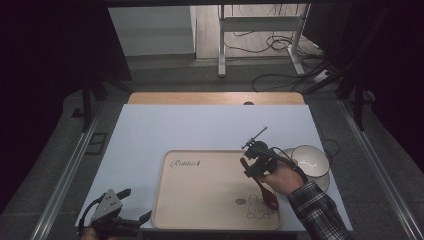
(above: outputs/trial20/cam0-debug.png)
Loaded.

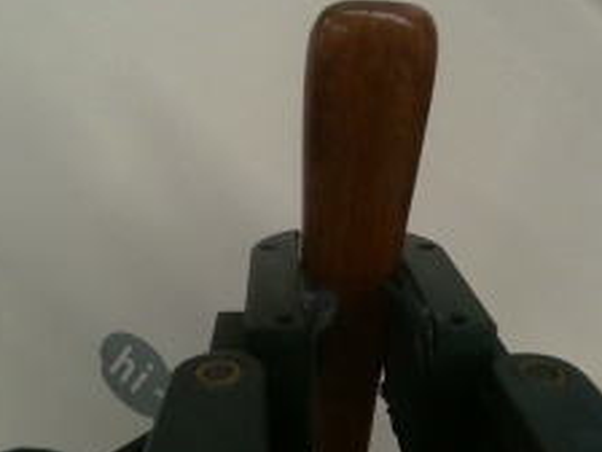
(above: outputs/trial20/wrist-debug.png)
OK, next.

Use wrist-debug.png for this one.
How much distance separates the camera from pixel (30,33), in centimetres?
18.8
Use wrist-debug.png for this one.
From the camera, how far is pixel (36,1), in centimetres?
18.8
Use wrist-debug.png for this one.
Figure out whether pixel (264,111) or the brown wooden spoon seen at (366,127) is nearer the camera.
brown wooden spoon seen at (366,127)
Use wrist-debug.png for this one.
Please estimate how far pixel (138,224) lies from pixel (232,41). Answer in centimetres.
6.3
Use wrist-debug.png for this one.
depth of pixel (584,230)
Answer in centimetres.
16.7
